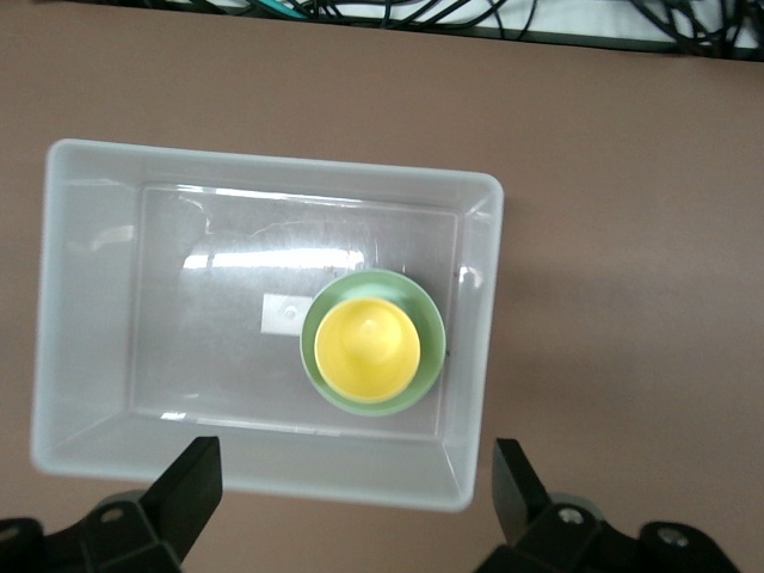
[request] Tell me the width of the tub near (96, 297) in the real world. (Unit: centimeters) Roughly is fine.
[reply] 32 cm wide.
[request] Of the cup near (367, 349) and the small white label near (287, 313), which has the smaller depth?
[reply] Pretty sure it's the cup.
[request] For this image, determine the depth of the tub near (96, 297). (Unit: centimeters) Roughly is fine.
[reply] It's roughly 38 cm from the lens.
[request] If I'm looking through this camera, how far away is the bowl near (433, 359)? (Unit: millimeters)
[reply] The depth is 372 mm.
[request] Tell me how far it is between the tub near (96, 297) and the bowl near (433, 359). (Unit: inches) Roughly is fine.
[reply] Best guess: 11 in.
